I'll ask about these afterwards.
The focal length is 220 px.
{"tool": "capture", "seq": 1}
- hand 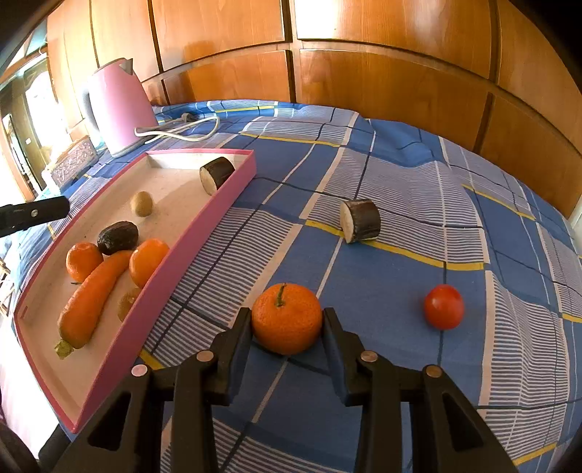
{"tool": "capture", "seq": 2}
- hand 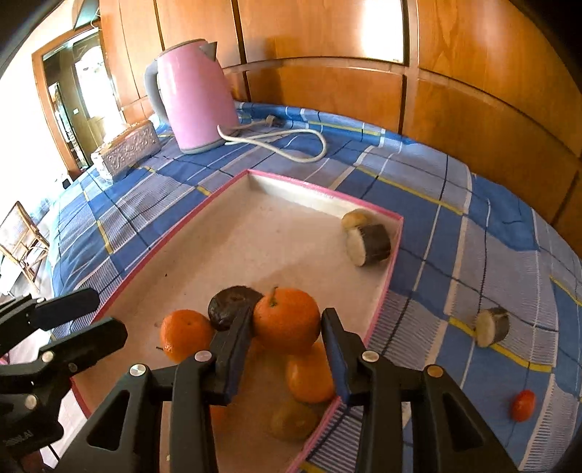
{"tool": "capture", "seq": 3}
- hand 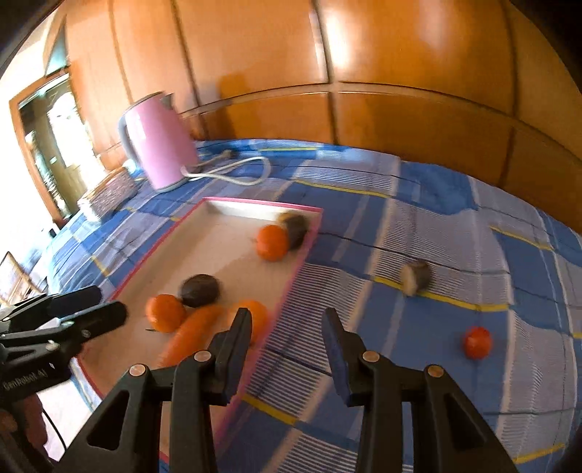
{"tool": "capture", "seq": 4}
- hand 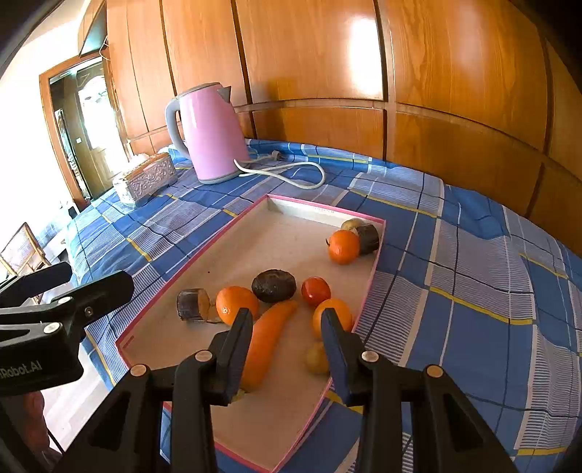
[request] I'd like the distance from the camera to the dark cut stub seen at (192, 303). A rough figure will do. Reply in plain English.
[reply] I'd say 196 mm.
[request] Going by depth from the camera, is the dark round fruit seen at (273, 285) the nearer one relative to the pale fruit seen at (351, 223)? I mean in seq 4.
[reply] Yep.
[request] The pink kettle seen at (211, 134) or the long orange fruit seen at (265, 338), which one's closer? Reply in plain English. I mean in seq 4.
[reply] The long orange fruit, by the look of it.
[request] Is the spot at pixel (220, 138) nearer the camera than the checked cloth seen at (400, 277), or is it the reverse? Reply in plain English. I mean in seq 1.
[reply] The checked cloth seen at (400, 277) sits closer.
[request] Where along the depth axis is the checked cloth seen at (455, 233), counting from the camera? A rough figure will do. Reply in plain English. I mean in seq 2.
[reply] Depth: 206 mm.
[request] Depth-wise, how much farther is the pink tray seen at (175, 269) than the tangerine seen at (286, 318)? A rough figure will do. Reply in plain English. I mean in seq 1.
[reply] Depth difference is 42 mm.
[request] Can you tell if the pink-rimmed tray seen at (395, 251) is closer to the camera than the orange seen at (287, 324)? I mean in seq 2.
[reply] Nope.
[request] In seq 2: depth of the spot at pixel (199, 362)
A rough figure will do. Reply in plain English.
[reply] Roughly 71 mm.
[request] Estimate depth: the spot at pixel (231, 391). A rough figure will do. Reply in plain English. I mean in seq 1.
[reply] Depth: 67 mm.
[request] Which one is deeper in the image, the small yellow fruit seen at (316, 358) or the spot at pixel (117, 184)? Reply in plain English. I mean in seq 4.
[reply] My answer is the spot at pixel (117, 184).
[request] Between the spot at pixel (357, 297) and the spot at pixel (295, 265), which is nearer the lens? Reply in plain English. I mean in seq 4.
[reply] The spot at pixel (357, 297).
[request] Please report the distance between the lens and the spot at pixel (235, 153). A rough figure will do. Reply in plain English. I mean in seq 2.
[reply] Depth: 356 mm.
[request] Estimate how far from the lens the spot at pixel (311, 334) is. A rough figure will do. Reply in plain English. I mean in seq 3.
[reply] It's roughly 182 mm from the lens.
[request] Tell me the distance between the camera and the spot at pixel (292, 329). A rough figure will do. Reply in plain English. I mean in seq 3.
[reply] 188 mm from the camera.
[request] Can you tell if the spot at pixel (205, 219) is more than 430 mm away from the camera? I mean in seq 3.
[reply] Nope.
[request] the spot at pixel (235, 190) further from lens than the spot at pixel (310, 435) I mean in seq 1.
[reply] Yep.
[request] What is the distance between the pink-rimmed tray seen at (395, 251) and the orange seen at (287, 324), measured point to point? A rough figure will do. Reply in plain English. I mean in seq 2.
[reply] It comes to 109 mm.
